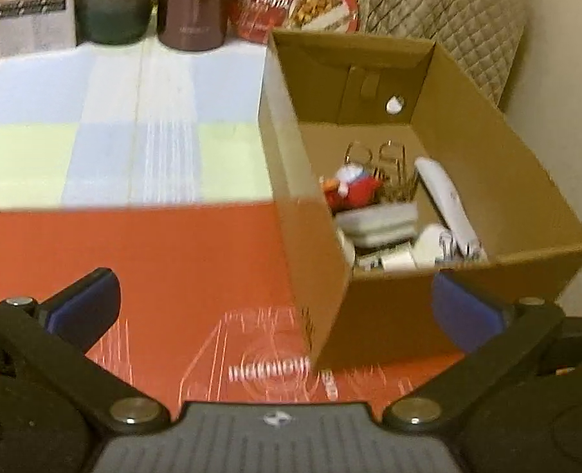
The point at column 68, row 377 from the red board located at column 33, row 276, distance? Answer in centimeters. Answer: 36.7 centimetres
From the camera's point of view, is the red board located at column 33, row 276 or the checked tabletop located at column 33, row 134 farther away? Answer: the checked tabletop
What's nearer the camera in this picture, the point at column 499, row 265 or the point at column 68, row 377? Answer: the point at column 68, row 377
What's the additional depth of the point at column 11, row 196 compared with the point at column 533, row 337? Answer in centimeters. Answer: 35.2 centimetres
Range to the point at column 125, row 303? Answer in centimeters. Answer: 38.7 centimetres
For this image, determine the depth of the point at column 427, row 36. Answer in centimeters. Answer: 82.8 centimetres
